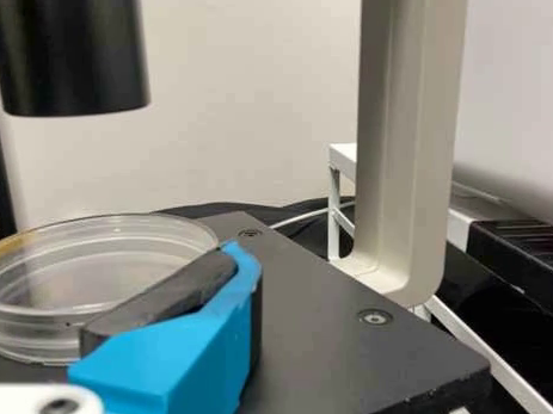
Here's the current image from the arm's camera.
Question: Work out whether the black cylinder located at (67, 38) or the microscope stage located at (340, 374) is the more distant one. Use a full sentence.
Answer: Between the microscope stage located at (340, 374) and the black cylinder located at (67, 38), the one that lies farther from the camera is the microscope stage.

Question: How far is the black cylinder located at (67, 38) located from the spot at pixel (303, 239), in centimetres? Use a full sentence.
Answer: The segment joining the black cylinder located at (67, 38) and the spot at pixel (303, 239) has a length of 69.3 cm.

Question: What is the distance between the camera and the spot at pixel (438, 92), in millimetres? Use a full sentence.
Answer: From where the picture was taken, the spot at pixel (438, 92) is about 223 mm away.

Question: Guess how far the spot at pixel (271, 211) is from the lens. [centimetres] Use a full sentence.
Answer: The camera sees the spot at pixel (271, 211) at a depth of 92.4 cm.

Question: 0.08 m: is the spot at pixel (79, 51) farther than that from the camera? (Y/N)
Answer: Y.

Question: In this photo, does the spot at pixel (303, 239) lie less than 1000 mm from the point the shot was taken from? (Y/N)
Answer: Y.

